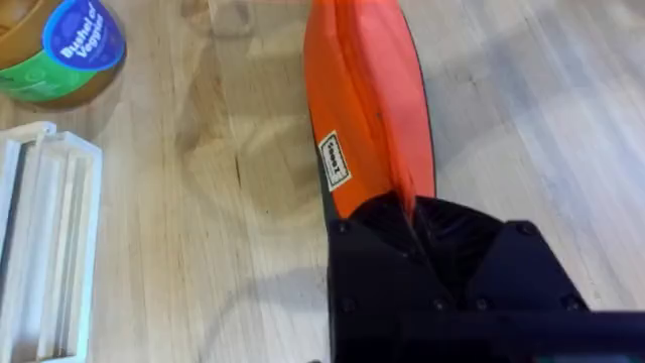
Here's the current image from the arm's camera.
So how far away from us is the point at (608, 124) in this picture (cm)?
Approximately 28.2 cm.

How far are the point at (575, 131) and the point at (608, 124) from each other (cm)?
It's about 2.4 cm.

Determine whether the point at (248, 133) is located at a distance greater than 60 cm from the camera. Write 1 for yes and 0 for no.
0

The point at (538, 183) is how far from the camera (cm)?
That's 27.6 cm.

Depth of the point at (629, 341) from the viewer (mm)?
89 mm from the camera.

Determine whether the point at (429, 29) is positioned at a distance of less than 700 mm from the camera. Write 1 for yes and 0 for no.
1

